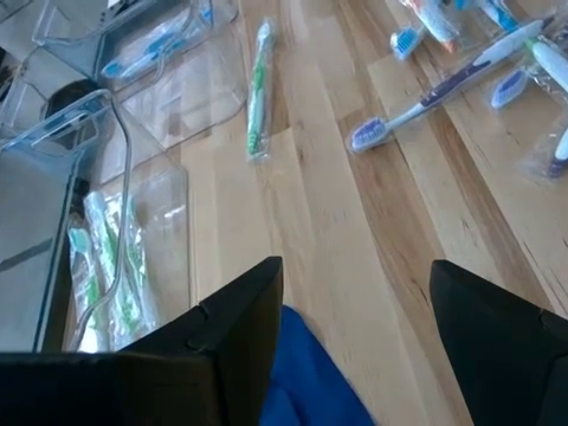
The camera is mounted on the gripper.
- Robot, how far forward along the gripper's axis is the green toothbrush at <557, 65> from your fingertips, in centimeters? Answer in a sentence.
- The remaining forward travel before the fingers are even with the green toothbrush at <557, 65> is 18.4 centimeters.
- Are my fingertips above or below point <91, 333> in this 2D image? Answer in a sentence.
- The fingertips appear above point <91, 333> in the 2D image.
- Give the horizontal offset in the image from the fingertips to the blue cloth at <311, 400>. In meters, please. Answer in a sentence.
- Laterally, the blue cloth at <311, 400> lies away from the gripper tips by 0.019 meters left.
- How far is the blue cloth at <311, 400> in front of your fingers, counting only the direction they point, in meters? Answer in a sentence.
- The gripper's remaining advance to be level with the blue cloth at <311, 400> is 0.093 meters.
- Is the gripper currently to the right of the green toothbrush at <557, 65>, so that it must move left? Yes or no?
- no
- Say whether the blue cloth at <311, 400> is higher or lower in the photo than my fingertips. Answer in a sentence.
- In the photo, the blue cloth at <311, 400> appears lower than the fingertips.
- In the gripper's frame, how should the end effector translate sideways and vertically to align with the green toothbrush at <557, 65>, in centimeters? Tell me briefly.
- Shift 14.9 centimeters right and 6.4 centimeters up.
